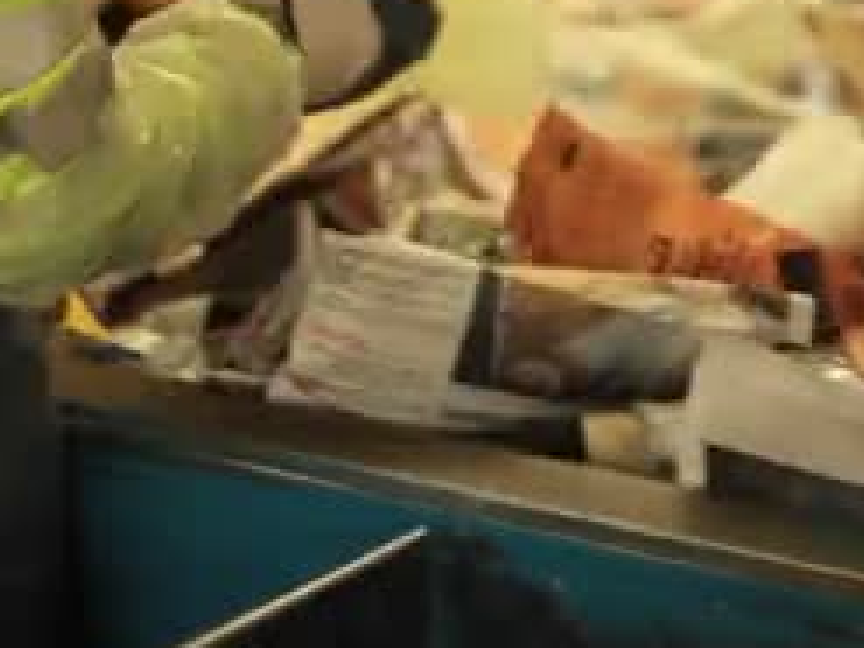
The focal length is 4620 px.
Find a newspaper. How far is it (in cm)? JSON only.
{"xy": [505, 334], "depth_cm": 312.9}
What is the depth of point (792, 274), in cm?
325.3
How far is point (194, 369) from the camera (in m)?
3.285
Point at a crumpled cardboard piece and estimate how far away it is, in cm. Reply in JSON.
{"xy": [694, 239], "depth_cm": 330.0}
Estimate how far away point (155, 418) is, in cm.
315.8
